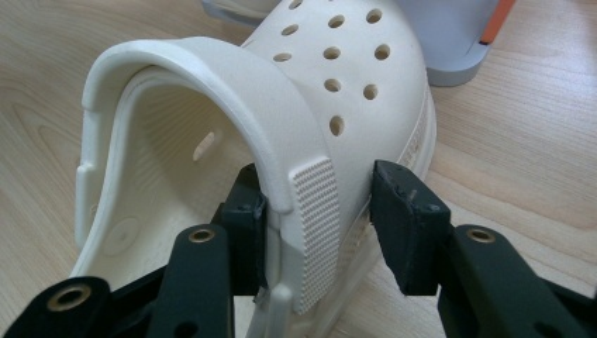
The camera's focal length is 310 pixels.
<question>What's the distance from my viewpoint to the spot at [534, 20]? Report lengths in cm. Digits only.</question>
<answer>20.4</answer>
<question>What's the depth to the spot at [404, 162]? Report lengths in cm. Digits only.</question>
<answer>11.1</answer>
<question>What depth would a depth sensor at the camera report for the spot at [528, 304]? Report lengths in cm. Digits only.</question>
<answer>4.9</answer>
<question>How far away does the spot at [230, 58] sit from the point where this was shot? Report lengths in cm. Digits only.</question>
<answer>7.4</answer>
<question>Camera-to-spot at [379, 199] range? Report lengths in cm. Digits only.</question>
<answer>9.0</answer>
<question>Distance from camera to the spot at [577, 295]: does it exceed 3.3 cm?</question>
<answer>Yes</answer>
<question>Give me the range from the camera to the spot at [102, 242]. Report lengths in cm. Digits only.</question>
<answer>11.2</answer>
